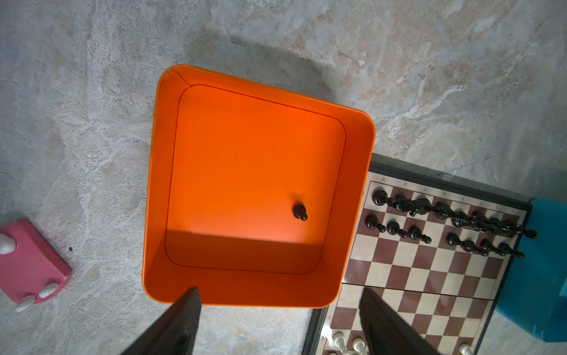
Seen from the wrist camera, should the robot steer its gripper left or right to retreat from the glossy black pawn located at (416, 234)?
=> left
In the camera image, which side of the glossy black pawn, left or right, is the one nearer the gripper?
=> left
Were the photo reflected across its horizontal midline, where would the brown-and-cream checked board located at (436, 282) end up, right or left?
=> right
